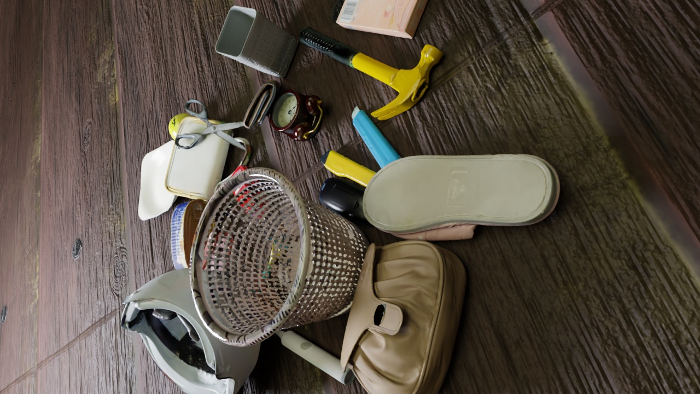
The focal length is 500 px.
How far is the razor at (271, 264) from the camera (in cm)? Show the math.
Edge pixels: (279, 229), (264, 304)
True span across the line of sight ≈ 13.2 cm
Span in pixels = √((279 − 264)² + (304 − 229)²) = 76 px
Distance from the camera = focal length × true span ÷ span in pixels = 500 × 13.2 ÷ 76 = 86.8 cm
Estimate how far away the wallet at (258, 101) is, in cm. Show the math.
Edge pixels: (274, 80), (247, 128)
True span across the line of sight ≈ 9.9 cm
Span in pixels = √((274 − 247)² + (128 − 80)²) = 55 px
Distance from the camera = focal length × true span ÷ span in pixels = 500 × 9.9 ÷ 55 = 90.0 cm
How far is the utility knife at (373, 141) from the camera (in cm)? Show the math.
Edge pixels: (354, 108), (391, 162)
True span across the line of sight ≈ 10.0 cm
Span in pixels = √((391 − 354)² + (162 − 108)²) = 65 px
Distance from the camera = focal length × true span ÷ span in pixels = 500 × 10.0 ÷ 65 = 76.9 cm
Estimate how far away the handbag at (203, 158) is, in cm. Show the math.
Edge pixels: (201, 119), (181, 196)
True span across the line of sight ≈ 16.0 cm
Span in pixels = √((201 − 181)² + (196 − 119)²) = 80 px
Distance from the camera = focal length × true span ÷ span in pixels = 500 × 16.0 ÷ 80 = 100.0 cm
